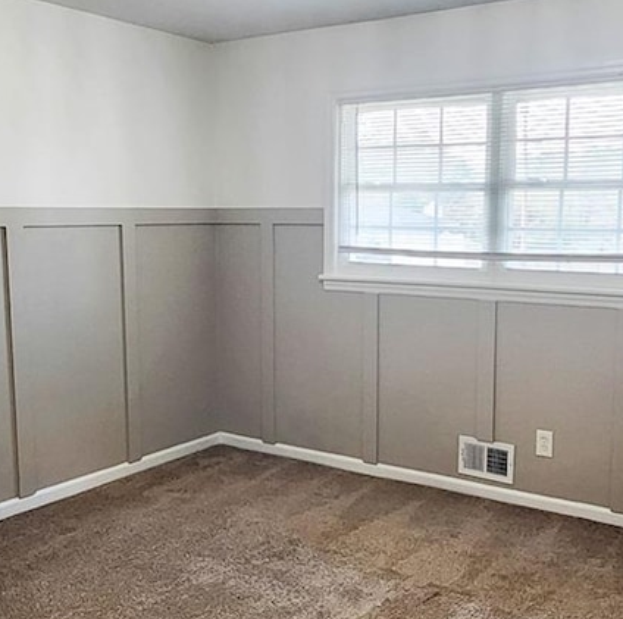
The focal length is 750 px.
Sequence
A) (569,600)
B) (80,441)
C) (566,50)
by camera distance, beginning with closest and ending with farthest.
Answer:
1. (569,600)
2. (566,50)
3. (80,441)

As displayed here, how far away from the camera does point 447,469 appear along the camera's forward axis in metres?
3.81

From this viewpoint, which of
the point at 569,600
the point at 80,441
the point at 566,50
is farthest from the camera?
the point at 80,441

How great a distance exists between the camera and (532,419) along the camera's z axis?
11.6 feet

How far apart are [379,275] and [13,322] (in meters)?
1.78

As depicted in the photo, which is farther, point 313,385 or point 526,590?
point 313,385

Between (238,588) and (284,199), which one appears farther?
(284,199)

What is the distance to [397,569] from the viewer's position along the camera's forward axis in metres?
2.99

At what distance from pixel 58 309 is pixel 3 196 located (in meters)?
0.59

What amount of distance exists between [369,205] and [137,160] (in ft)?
4.10

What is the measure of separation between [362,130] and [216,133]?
3.09ft

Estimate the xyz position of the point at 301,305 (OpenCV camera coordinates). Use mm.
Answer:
(-52, -27, 4194)

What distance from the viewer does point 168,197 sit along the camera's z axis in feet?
13.6

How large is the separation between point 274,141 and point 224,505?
1950 millimetres

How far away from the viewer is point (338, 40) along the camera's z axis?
3.88m

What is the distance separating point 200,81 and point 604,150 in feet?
7.48

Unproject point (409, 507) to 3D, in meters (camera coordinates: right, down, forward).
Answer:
(0.47, 0.94, 3.60)

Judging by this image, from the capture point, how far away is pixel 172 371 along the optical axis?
169 inches

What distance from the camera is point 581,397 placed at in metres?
3.38

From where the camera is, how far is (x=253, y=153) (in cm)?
425

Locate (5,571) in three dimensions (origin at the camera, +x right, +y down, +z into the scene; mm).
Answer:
(-1185, 1009, 2994)

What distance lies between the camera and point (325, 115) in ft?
13.0

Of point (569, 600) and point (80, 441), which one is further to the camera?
point (80, 441)
